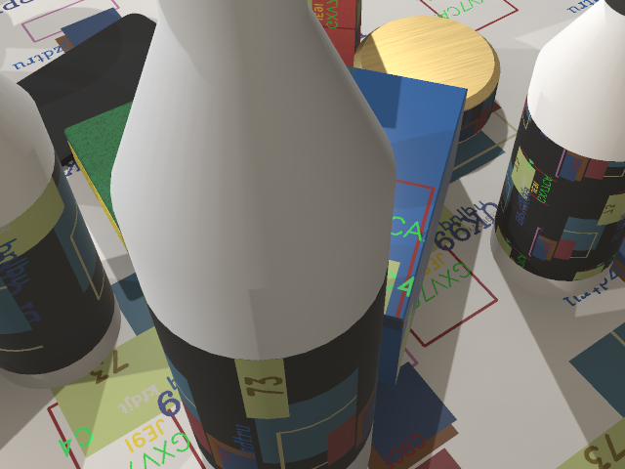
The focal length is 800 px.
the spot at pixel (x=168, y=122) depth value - 17.5 cm
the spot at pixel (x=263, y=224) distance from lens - 18.2 cm
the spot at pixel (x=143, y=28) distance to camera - 52.5 cm
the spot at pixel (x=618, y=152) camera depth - 31.8 cm
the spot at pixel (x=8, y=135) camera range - 27.6 cm
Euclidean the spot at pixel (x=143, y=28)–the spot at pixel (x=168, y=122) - 37.6 cm
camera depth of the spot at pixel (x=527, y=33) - 52.5 cm
